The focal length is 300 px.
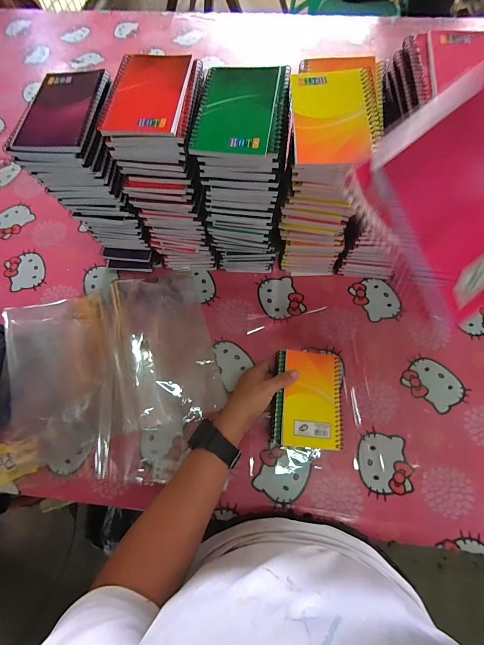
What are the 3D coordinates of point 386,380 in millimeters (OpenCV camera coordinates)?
(225, 90, 474)

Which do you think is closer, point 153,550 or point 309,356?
point 153,550

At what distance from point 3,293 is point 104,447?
1.142 ft

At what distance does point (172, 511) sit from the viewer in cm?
32.7

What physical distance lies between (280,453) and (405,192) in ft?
1.243

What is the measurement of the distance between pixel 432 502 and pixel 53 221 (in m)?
0.802

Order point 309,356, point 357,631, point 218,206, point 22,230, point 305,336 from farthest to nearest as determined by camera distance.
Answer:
point 22,230 → point 305,336 → point 309,356 → point 218,206 → point 357,631

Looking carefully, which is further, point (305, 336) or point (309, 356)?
point (305, 336)

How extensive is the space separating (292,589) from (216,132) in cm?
41.0

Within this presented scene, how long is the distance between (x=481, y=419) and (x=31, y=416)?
0.673 m

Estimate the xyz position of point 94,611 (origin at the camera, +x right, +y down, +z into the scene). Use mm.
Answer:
(-124, 243, 256)

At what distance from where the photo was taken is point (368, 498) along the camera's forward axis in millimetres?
420

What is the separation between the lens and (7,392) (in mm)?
469

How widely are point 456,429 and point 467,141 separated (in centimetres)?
42.0

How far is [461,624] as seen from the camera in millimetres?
950

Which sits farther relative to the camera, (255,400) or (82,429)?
(82,429)

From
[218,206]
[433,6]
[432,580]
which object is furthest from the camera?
[433,6]

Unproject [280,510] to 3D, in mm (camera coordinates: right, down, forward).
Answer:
(52, 256, 416)

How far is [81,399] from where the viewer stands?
18.56 inches

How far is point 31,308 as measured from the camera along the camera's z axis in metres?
0.519

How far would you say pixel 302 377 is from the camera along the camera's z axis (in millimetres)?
439

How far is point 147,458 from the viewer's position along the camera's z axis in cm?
44.9

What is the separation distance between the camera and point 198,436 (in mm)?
383
